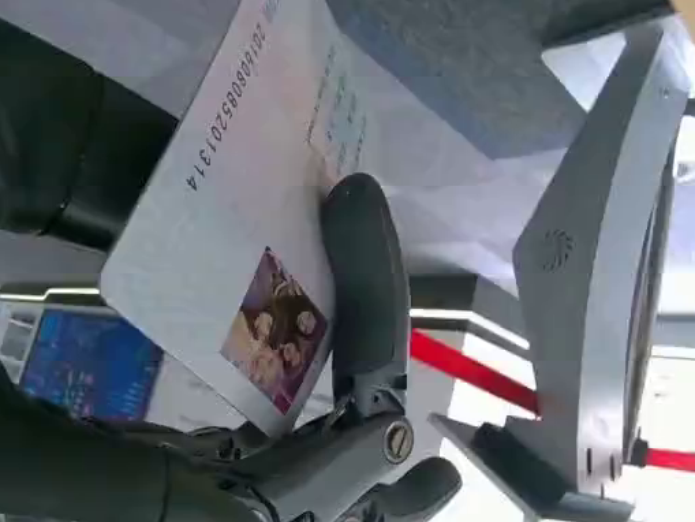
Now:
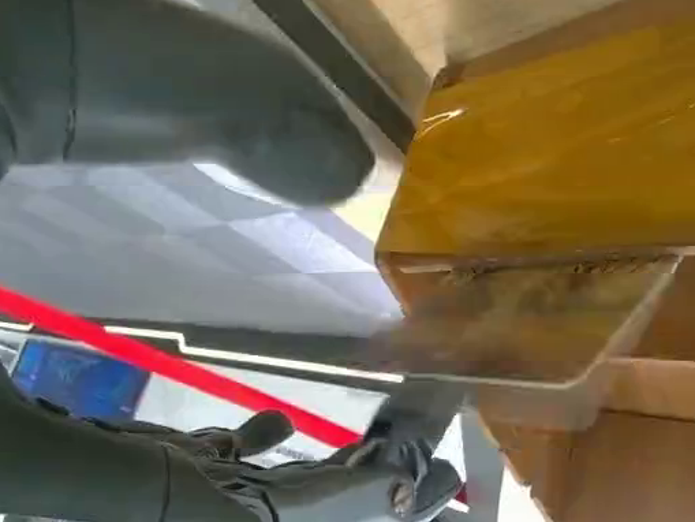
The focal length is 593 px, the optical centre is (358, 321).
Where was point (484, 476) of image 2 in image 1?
[557, 379]
